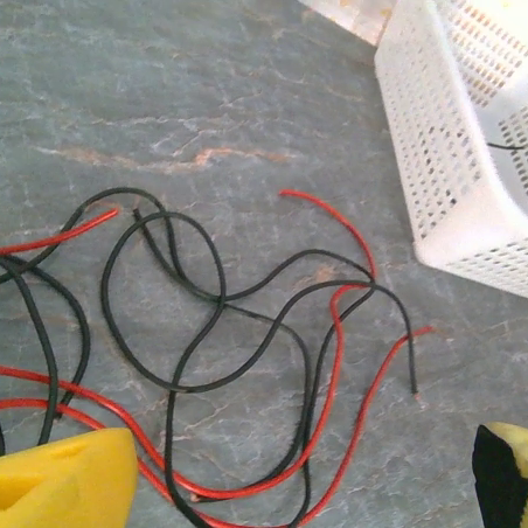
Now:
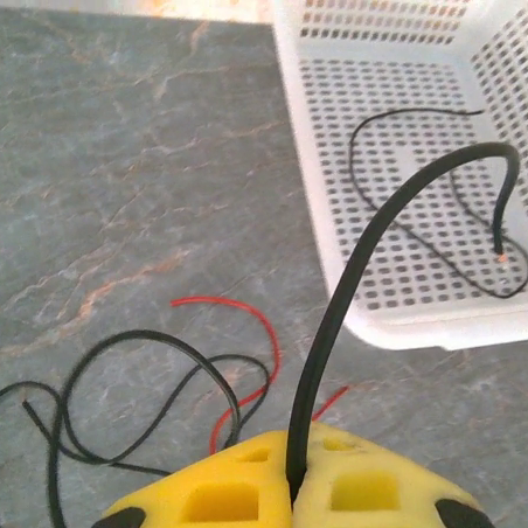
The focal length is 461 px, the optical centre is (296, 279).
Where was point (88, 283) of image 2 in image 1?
[205, 140]
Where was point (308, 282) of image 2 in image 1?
[390, 223]
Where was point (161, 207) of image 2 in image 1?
[274, 113]
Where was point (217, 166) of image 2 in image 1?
[320, 107]
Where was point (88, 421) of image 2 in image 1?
[193, 256]
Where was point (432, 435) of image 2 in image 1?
[488, 384]
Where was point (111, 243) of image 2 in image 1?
[229, 119]
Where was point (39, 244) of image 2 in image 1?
[163, 89]
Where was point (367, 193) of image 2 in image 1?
hidden
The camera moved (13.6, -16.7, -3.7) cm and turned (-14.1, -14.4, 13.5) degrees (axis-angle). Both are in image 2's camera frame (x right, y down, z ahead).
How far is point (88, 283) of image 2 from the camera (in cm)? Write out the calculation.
Match in image 1: (205, 140)
Lens distortion: small
Corrected for the turn = (205, 140) rotated by (14.1, 14.4, -13.5) degrees = (272, 25)
Disparity in y = 25 - 283 = -258 px
Pixels from centre = 25 - 279 = -254 px
Depth = (focal length * move down - pixels from centre * move ahead) / disparity = (461 * (-16.7) - (-254) * (-3.7)) / (-258) = (-7698.7 - 939.8) / (-258) = -8638.5 / (-258) = 33.5 cm
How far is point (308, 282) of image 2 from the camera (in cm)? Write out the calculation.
Match in image 1: (390, 223)
Lens distortion: small
Corrected for the turn = (390, 223) rotated by (14.1, 14.4, -13.5) degrees = (498, 52)
Disparity in y = 52 - 282 = -230 px
Pixels from centre = 52 - 279 = -227 px
Depth = (focal length * move down - pixels from centre * move ahead) / disparity = (461 * (-16.7) - (-227) * (-3.7)) / (-230) = (-7698.7 - 839.9) / (-230) = -8538.6 / (-230) = 37.1 cm
